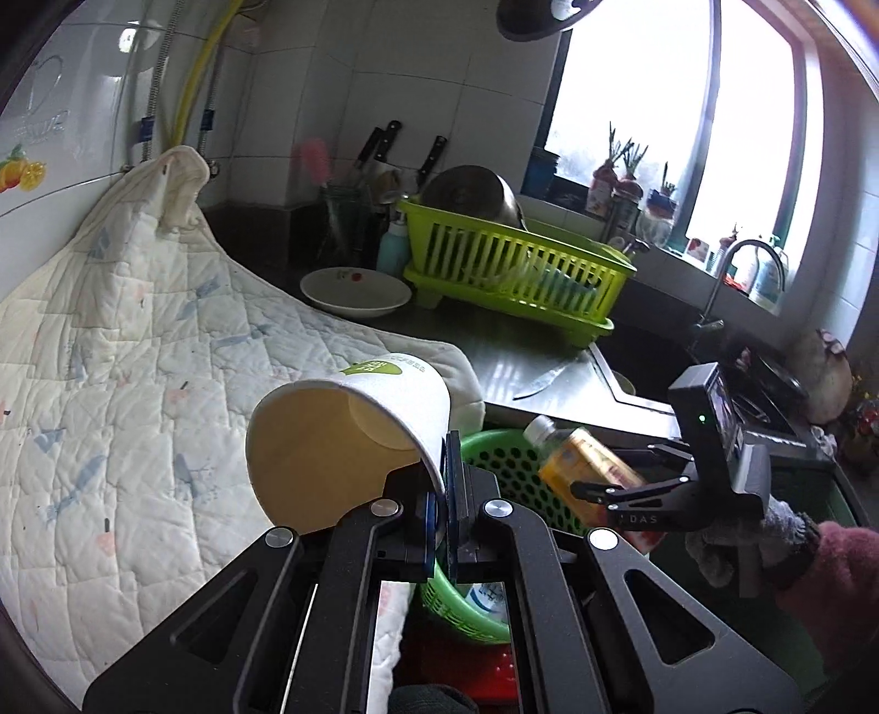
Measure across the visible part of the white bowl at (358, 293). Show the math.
Actual span: about 18.0 cm
Edges: (302, 293), (411, 293)
Span in pixels = 411 - 302 = 109 px
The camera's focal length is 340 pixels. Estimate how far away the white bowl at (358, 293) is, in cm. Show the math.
Distance from the camera = focal length * actual span / span in pixels = 340 * 18.0 / 109 = 56.1 cm
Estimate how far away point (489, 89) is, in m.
0.62
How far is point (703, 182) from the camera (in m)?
0.72
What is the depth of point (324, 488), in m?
0.12
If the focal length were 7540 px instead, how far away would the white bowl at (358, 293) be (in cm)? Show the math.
Distance from the camera = focal length * actual span / span in pixels = 7540 * 18.0 / 109 = 1245.1 cm
